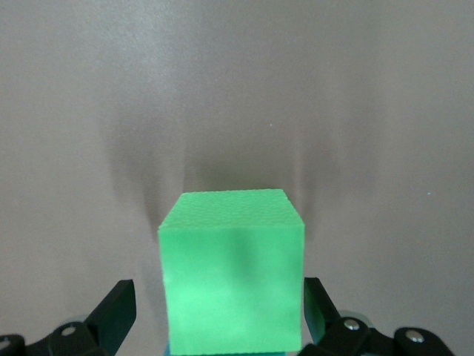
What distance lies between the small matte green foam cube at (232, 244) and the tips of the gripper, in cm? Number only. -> 6.2
